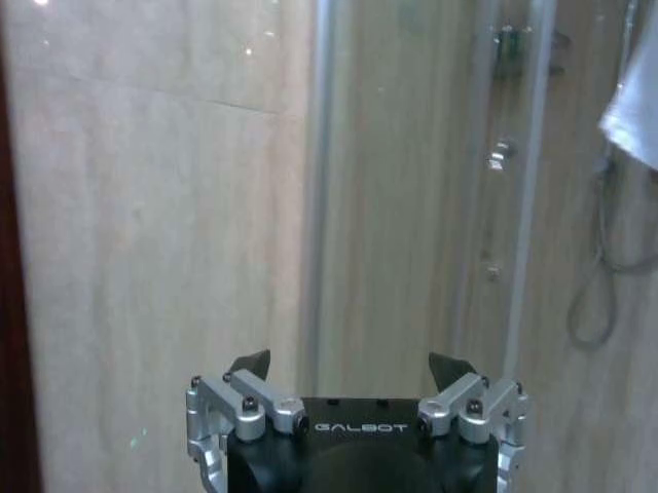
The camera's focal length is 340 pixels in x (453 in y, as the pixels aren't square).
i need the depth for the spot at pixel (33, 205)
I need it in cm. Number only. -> 49.9
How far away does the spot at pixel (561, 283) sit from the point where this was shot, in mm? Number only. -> 1155
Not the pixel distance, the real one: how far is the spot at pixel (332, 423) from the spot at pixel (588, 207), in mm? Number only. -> 1281
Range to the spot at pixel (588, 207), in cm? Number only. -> 109.0
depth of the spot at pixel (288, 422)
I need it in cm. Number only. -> 12.3
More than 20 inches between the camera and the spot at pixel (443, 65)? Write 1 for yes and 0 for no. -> 1
